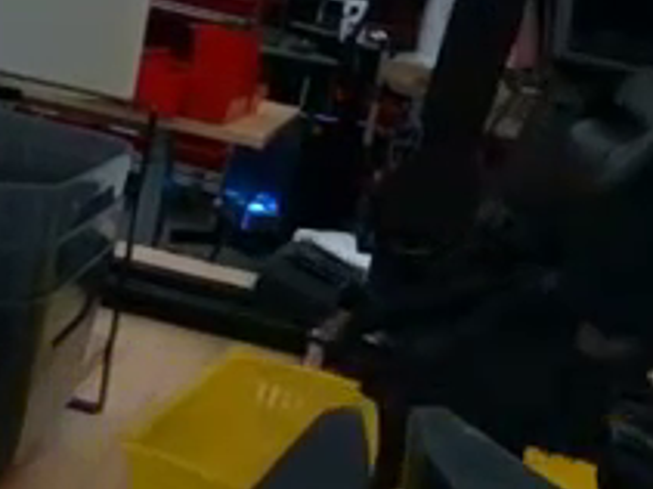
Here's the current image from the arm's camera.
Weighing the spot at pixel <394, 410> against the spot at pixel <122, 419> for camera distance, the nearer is the spot at pixel <394, 410>.
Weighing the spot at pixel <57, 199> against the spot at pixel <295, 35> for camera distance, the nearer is the spot at pixel <57, 199>.
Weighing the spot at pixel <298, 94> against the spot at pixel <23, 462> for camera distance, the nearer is the spot at pixel <23, 462>.
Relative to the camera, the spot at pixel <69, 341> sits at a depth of 48.3 centimetres.
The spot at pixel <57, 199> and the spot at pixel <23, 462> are 18.3 centimetres apart.
